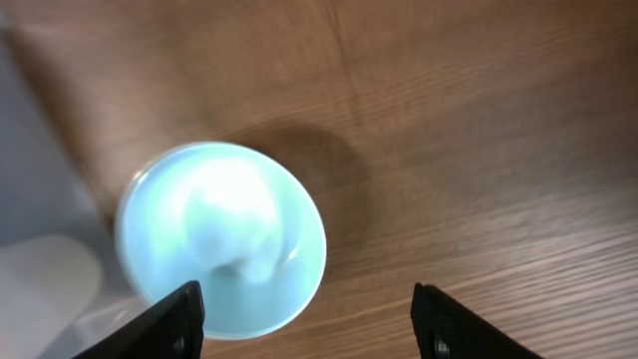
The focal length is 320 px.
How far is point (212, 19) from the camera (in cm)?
19.7
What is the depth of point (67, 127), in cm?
21.6
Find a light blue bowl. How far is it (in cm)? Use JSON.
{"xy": [220, 227], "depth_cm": 22.4}
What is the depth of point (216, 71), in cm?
20.3
